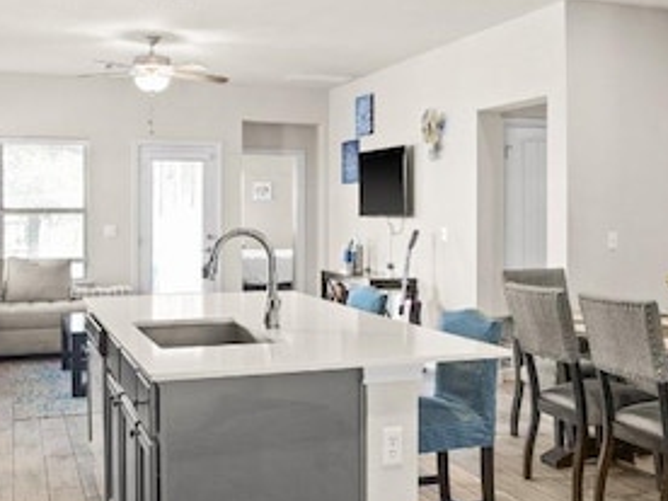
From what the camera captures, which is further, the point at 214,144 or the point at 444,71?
the point at 214,144

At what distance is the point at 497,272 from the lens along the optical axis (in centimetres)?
711

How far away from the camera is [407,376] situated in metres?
2.79

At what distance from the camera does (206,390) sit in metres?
2.59

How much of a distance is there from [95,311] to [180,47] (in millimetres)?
4140

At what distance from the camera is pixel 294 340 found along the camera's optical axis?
3.12 m

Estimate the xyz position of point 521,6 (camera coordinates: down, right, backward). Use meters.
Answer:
(-1.62, 1.24, -6.07)

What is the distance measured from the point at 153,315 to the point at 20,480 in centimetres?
145

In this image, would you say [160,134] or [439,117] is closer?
[439,117]

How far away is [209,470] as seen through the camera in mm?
2599

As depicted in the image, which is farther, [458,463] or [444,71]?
[444,71]

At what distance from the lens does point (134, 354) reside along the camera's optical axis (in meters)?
2.80

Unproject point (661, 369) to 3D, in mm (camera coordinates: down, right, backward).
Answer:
(461, 1279, -3592)

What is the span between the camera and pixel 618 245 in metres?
6.05

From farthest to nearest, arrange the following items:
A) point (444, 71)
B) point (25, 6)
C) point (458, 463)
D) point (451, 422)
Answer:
point (444, 71), point (25, 6), point (458, 463), point (451, 422)

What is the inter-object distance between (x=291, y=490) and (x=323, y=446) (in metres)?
0.15

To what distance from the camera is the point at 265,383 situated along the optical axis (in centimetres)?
264

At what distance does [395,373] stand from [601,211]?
3628mm

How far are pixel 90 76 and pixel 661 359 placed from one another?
700 cm

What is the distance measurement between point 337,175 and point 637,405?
607 cm

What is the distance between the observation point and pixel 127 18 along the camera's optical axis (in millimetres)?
6516

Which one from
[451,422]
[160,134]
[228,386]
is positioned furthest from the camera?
[160,134]

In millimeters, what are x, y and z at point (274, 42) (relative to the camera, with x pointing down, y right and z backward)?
(-1671, -474, -7395)
